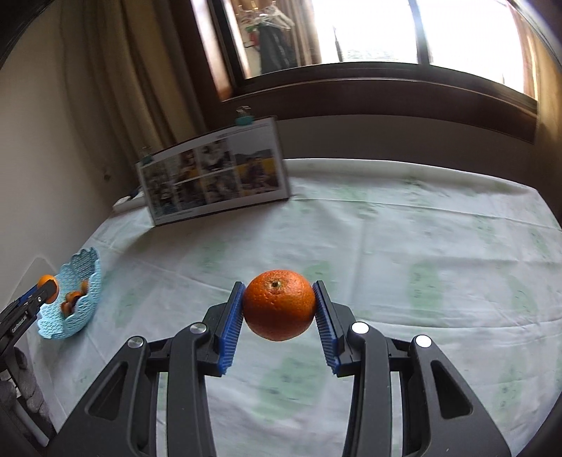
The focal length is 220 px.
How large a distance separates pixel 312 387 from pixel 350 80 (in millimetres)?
693

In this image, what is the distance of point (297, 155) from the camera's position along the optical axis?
711 mm

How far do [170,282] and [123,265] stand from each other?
6.16 inches

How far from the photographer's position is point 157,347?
69mm

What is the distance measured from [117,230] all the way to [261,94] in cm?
61.0

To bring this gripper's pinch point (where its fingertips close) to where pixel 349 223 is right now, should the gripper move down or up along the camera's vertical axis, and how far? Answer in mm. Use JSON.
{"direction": "up", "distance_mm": 48}

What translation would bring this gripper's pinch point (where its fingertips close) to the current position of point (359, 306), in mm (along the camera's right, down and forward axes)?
(78, 37, 64)

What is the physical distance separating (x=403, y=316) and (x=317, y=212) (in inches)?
7.63

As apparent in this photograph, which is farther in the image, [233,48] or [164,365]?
[233,48]

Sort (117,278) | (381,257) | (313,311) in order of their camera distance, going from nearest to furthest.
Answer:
1. (313,311)
2. (381,257)
3. (117,278)

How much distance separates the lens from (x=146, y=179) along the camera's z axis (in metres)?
0.37

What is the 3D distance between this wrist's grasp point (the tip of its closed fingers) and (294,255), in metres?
0.14

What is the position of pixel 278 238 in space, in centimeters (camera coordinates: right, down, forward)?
(-0.1, 0.9, 29.5)

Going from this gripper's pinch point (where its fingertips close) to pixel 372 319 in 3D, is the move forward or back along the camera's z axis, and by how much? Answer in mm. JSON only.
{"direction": "forward", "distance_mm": 50}

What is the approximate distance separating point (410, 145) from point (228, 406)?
0.72 m

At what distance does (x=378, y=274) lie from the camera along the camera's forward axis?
21.4cm

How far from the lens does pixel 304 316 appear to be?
0.10 metres

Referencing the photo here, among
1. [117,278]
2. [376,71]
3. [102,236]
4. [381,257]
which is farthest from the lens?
[376,71]

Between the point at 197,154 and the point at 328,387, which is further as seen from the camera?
the point at 197,154

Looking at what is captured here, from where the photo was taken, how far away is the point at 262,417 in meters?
0.13

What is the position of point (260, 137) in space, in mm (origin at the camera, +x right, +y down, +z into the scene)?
(-29, -152, 326)

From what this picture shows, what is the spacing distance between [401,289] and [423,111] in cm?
57.0

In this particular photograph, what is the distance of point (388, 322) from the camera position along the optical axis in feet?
0.56

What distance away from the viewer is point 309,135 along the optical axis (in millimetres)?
650

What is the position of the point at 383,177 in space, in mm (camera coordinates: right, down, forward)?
(186, -97, 346)

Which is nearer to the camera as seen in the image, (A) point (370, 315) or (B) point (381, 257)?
(A) point (370, 315)

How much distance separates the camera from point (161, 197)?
38.1cm
